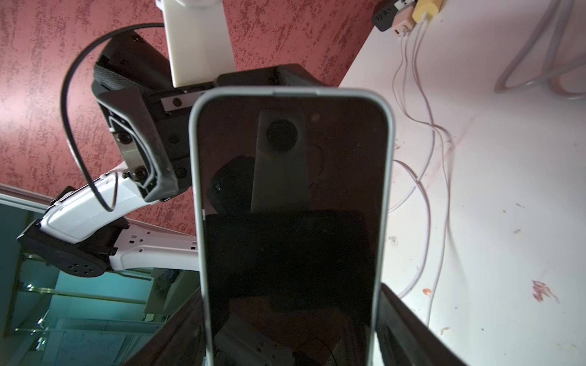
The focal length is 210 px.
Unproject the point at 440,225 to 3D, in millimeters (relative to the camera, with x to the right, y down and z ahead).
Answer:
(193, 54, 261)

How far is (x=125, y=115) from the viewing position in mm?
118

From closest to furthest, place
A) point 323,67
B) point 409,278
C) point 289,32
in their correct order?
1. point 409,278
2. point 289,32
3. point 323,67

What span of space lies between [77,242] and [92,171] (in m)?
0.384

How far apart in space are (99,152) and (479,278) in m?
0.847

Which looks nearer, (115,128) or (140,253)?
(115,128)

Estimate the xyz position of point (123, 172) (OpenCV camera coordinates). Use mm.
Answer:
(-211, -9, 262)

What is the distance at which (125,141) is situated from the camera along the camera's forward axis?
131 millimetres

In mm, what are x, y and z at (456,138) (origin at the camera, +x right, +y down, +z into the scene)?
(232, -54, 284)

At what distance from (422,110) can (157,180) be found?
1.289 feet

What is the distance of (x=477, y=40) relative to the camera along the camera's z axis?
0.309 meters

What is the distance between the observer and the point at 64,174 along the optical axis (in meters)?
0.593

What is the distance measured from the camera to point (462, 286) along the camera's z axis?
222mm

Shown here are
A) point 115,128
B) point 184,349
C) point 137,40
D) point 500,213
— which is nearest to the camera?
point 184,349

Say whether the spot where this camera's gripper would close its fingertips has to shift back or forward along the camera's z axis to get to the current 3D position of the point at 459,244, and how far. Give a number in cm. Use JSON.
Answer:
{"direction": "forward", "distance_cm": 14.2}

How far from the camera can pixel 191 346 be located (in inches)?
3.00

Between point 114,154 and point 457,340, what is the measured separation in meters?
0.816

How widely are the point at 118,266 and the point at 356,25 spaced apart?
80.4cm

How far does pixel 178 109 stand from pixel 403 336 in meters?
0.181

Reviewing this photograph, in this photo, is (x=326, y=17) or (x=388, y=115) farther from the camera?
(x=326, y=17)

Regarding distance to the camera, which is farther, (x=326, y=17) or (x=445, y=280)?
(x=326, y=17)

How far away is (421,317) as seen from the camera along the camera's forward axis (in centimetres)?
24.2

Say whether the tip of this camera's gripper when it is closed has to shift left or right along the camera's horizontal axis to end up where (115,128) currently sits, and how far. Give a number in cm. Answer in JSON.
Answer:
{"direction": "left", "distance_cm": 10.9}

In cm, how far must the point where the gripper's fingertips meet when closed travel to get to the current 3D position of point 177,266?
38.2

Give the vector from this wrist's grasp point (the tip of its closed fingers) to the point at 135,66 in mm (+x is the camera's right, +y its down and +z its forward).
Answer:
(-149, -153, 102)

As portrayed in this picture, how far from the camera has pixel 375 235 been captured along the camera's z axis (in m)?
0.080

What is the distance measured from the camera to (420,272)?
26.0cm
